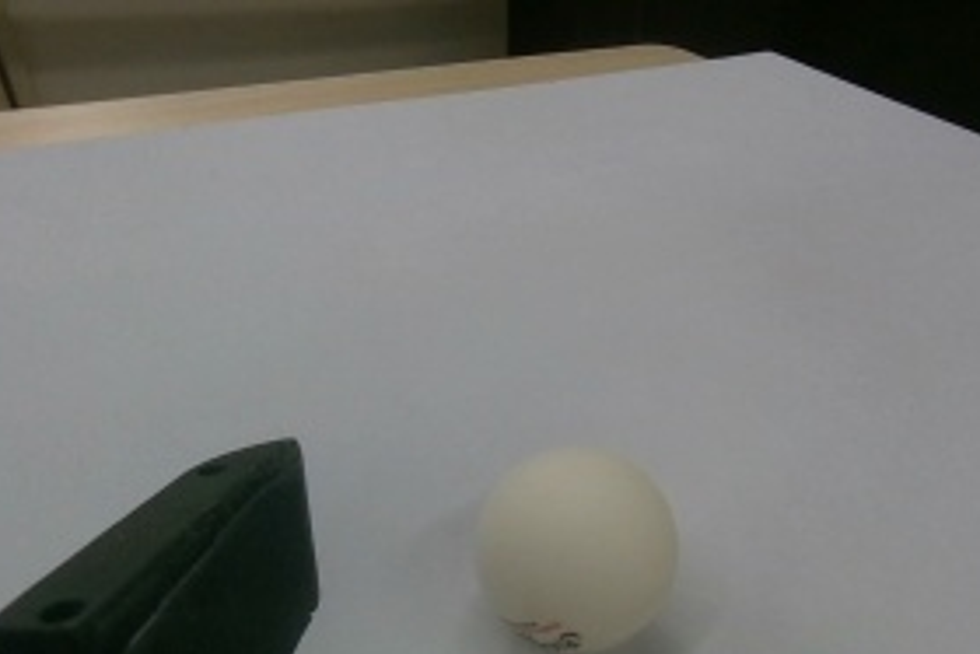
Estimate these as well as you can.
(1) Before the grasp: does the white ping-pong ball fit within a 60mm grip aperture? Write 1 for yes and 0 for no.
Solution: 1
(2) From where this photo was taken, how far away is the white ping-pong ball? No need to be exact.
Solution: 136mm
